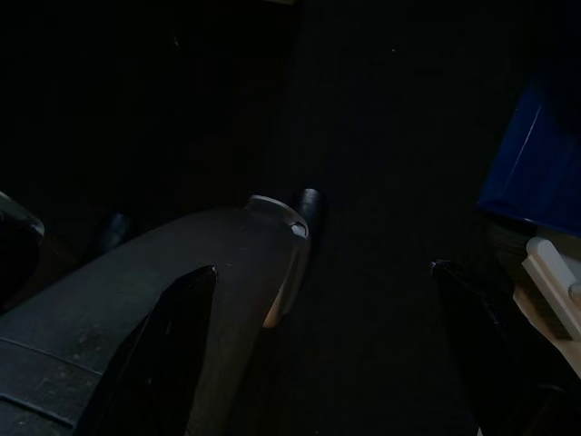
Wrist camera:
please estimate depth for pixel (471,248)
Reply in plain English. Answer: I'd say 0.586 metres.
Camera distance of pixel (326,252)? Reply in plain English. Answer: Roughly 0.601 metres from the viewpoint.
Does pixel (311,278) fall at a range of less than 1.1 metres from the camera? Answer: yep
how far away is pixel (341,203) from the camera in this shot
Reply in plain English. Answer: Pixel (341,203) sits about 0.589 metres away.
distance from camera to pixel (324,379)? Reply in plain English. Answer: The camera is 0.631 metres from pixel (324,379).
Camera distance of pixel (399,31)? Reply in plain English. Answer: It's about 0.543 metres away.
